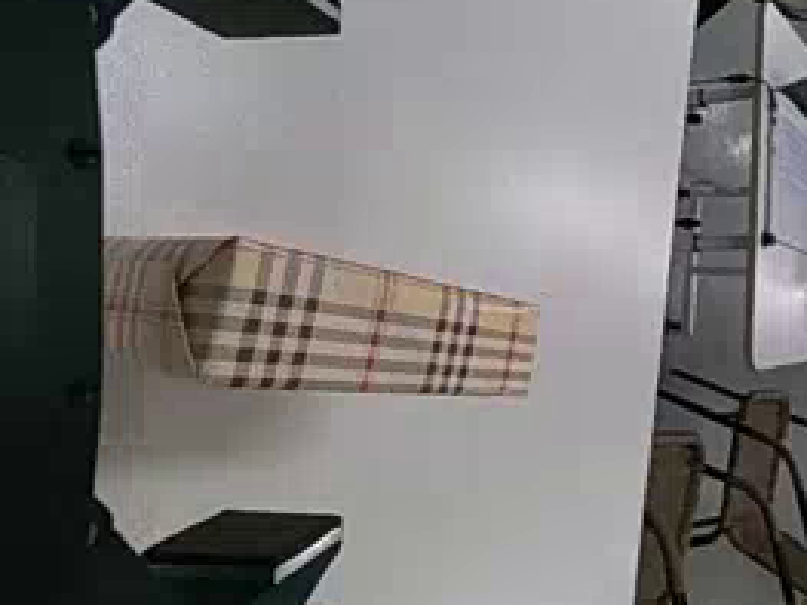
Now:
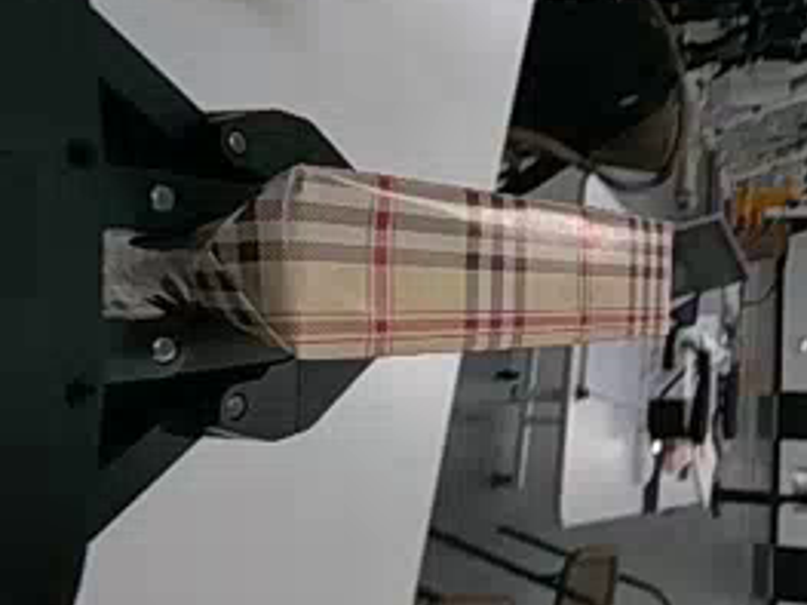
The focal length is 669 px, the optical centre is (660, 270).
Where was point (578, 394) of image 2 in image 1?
[764, 240]
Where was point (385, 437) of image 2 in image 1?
[616, 281]
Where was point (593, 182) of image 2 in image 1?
[772, 10]
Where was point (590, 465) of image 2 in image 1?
[775, 311]
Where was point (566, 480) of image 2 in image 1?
[756, 325]
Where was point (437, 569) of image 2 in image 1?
hidden
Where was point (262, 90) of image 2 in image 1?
out of view
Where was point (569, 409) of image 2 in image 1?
[756, 255]
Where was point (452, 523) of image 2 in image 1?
hidden
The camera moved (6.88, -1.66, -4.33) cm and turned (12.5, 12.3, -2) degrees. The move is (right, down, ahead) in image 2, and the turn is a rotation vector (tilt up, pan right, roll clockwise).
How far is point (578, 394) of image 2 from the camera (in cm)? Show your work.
Match in image 1: (764, 240)
Lens distortion: small
With the camera's turn undone = (764, 240) rotated by (-12.5, -12.3, 2) degrees = (618, 388)
Parallax in x = 618 - 578 = 40 px
Pixels from centre = 618 - 660 = -42 px
Depth = (focal length * move right - pixels from centre * move ahead) / parallax = (669 * 6.88 - (-42) * (-4.33)) / 40 = (4602.72 - 181.86) / 40 = 4420.86 / 40 = 110.5 cm
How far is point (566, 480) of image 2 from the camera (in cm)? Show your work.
Match in image 1: (756, 325)
Lens distortion: small
With the camera's turn undone = (756, 325) rotated by (-12.5, -12.3, 2) degrees = (607, 478)
Parallax in x = 607 - 566 = 41 px
Pixels from centre = 607 - 660 = -53 px
Depth = (focal length * move right - pixels from centre * move ahead) / parallax = (669 * 6.88 - (-53) * (-4.33)) / 41 = (4602.72 - 229.49) / 41 = 4373.23 / 41 = 106.7 cm
